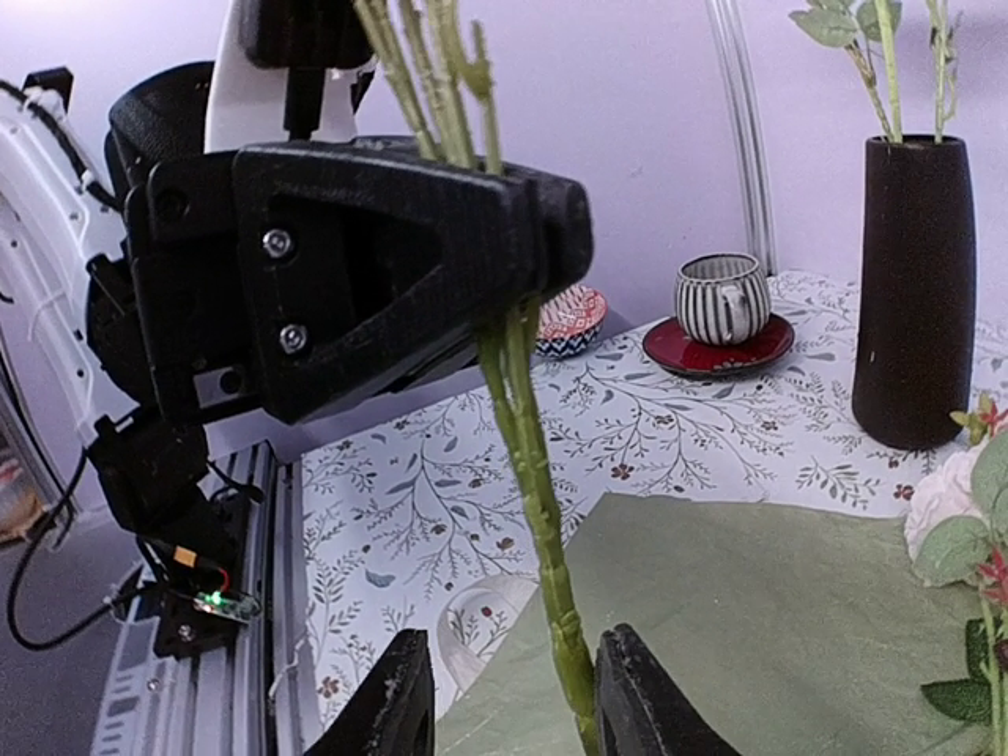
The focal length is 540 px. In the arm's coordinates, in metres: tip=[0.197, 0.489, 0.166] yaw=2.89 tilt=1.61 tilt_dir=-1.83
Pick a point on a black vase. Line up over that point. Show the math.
Black vase: at (919, 266)
Spot straight below the gripper: below the image
Gap right in the image ≈ 0.256 m
Gap up in the image ≈ 0.197 m
Image right, in the arm's axes = (cos(yaw), sin(yaw)) = (cos(2.89), sin(2.89)) = (-0.969, 0.249)
Image up, in the arm's axes = (-sin(yaw), cos(yaw)) = (-0.249, -0.969)
Move = gap right · image right + gap up · image up = 0.256 · (-0.969, 0.249) + 0.197 · (-0.249, -0.969) = (-0.297, -0.127) m
Target = tip + move = (0.197, 0.489) + (-0.297, -0.127) = (-0.100, 0.362) m
Distance to move = √((-0.297)² + (-0.127)²) = 0.323 m
Lined up before moving (within 0.02 m)? 0.323 ≥ 0.02, so no
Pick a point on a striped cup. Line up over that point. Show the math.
Striped cup: at (722, 292)
Spot straight below the gripper: below the image
Gap right in the image ≈ 0.188 m
Gap up in the image ≈ 0.397 m
Image right, in the arm's axes = (cos(yaw), sin(yaw)) = (cos(2.89), sin(2.89)) = (-0.969, 0.249)
Image up, in the arm's axes = (-sin(yaw), cos(yaw)) = (-0.249, -0.969)
Move = gap right · image right + gap up · image up = 0.188 · (-0.969, 0.249) + 0.397 · (-0.249, -0.969) = (-0.281, -0.338) m
Target = tip + move = (0.197, 0.489) + (-0.281, -0.338) = (-0.084, 0.151) m
Distance to move = √((-0.281)² + (-0.338)²) = 0.440 m
Lined up before moving (within 0.02 m)? 0.440 ≥ 0.02, so no
